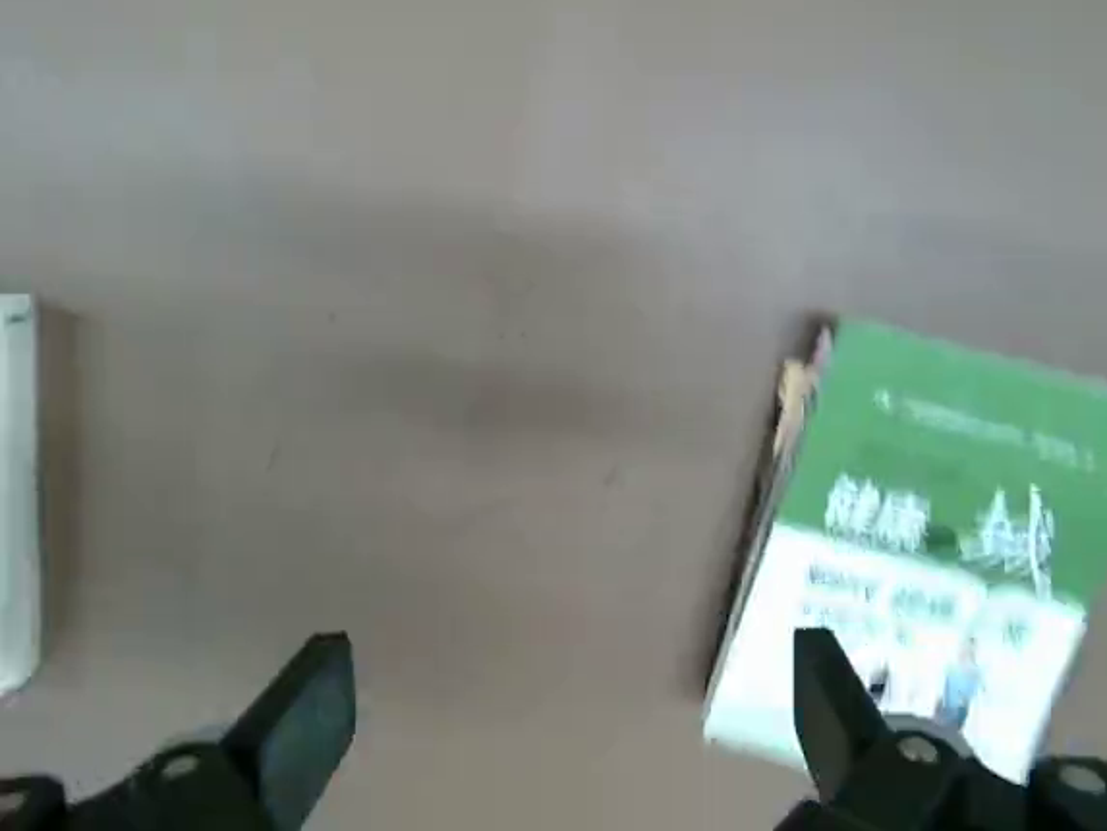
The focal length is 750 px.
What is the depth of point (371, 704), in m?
0.462
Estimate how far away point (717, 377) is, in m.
0.414
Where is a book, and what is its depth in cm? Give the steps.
Location: (955, 493)
Opposite edges: (753, 522), (1086, 609)
Size in pixels = √((1086 - 753)² + (609 - 522)²) = 344 px
Physical size ≈ 17.5 cm
Distance from the camera = focal length · physical size / size in pixels = 750 · 17.5 / 344 = 38.2 cm
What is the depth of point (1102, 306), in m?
0.397
